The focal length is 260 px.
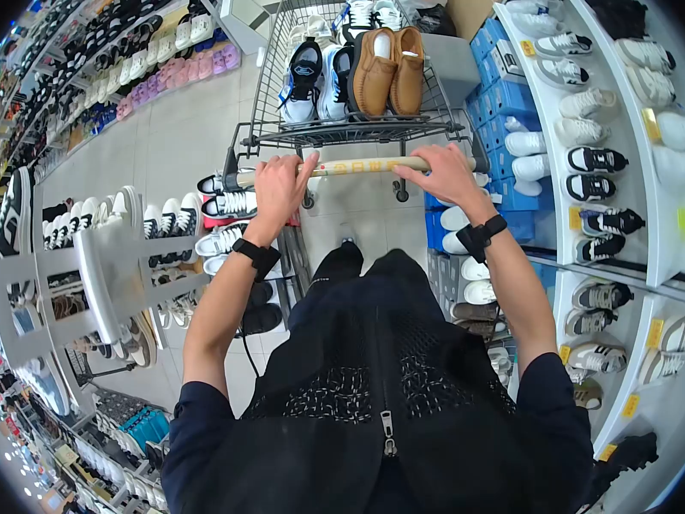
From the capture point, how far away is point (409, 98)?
0.555 m

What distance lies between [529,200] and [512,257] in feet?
3.049

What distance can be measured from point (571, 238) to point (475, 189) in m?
0.652

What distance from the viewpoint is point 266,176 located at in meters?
0.419

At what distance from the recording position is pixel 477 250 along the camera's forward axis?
414 millimetres

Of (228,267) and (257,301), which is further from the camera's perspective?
(257,301)

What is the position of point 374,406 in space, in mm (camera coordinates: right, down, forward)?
(28, 134, 208)

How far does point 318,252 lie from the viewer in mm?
1465

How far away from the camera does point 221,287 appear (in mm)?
357

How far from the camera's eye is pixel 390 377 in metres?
0.232

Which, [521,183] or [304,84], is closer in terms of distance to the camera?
[304,84]

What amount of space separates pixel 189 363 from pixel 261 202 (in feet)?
0.901

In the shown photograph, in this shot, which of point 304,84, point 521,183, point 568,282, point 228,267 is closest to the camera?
point 228,267

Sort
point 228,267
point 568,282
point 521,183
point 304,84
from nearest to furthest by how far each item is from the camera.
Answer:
1. point 228,267
2. point 304,84
3. point 568,282
4. point 521,183

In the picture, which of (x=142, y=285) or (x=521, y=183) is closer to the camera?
(x=142, y=285)

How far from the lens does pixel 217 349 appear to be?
0.347 meters

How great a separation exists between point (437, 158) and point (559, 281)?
723 millimetres

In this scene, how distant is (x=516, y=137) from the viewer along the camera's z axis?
78.9 cm

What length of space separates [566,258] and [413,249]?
88.2cm

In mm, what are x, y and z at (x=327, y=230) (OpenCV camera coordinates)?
(-81, -145, 1451)

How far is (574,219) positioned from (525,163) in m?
0.298

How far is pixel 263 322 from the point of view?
936 millimetres

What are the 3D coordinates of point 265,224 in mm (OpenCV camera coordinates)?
(-121, -51, 397)
